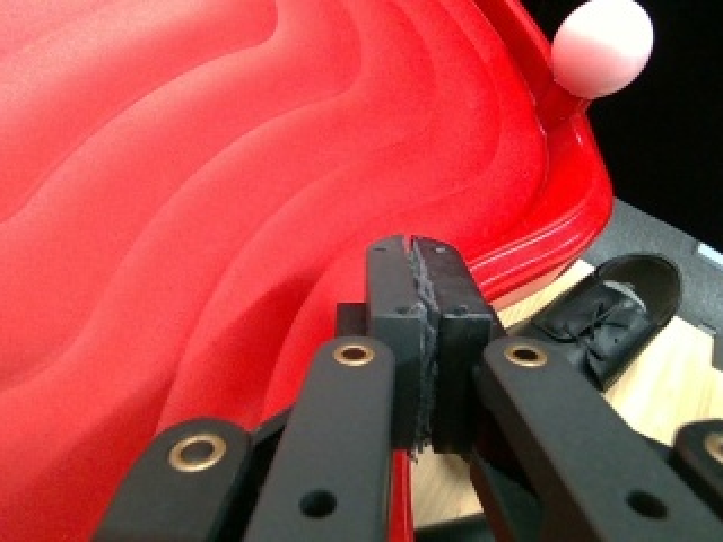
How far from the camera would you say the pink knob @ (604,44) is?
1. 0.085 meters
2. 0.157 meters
2.
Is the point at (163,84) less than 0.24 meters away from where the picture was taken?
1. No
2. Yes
2.
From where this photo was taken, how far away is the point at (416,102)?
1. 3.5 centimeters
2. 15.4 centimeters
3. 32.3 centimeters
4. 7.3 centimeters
2.
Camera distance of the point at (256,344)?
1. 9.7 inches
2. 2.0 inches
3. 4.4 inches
3.
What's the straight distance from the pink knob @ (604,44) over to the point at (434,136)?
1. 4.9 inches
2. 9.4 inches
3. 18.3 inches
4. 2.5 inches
4.
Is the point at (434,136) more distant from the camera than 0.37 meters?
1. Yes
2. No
2.
